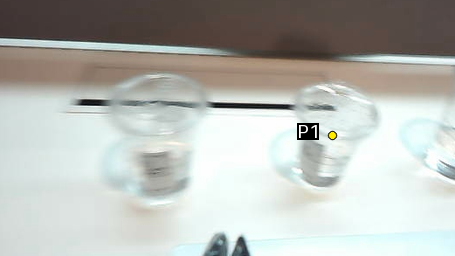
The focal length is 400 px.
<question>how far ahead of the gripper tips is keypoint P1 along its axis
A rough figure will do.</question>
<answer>272 mm.</answer>
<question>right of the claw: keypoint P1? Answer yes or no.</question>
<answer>Yes.</answer>
